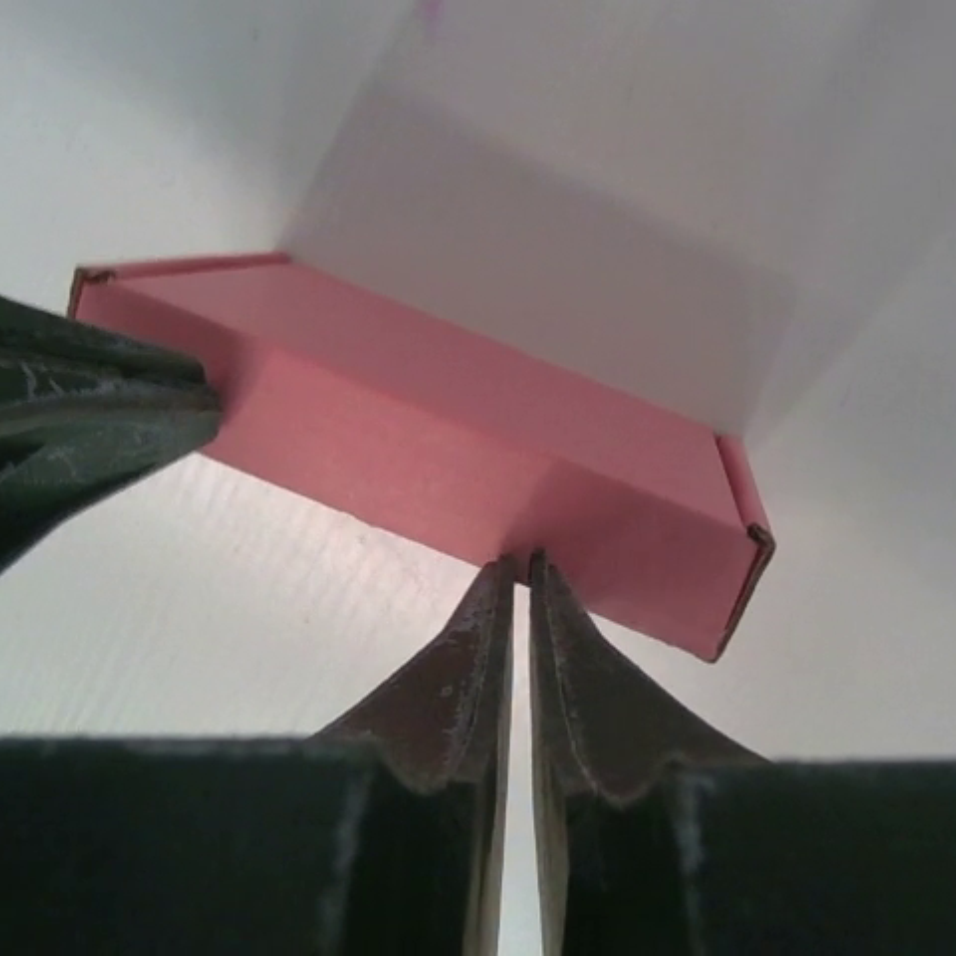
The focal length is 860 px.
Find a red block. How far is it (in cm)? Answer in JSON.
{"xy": [395, 417], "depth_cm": 14.3}
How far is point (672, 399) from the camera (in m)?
0.22
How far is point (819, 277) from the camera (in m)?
0.21
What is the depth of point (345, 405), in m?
0.14
